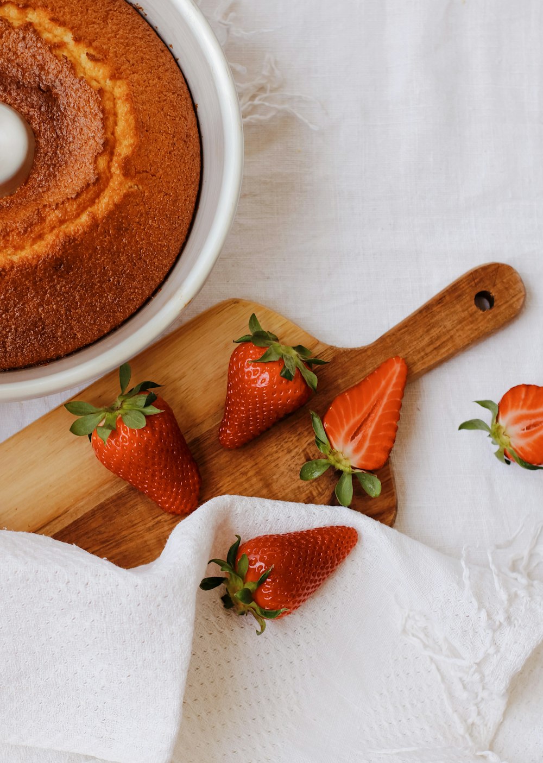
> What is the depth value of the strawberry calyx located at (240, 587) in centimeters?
37.2
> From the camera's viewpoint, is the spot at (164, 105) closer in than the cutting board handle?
Yes.
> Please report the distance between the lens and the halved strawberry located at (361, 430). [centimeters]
38.6
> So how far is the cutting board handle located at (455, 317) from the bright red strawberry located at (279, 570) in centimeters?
12.1
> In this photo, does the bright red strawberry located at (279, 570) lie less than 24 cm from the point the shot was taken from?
No.
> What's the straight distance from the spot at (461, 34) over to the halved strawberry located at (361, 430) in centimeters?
16.8
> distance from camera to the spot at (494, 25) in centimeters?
41.9
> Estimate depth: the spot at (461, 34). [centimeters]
41.8
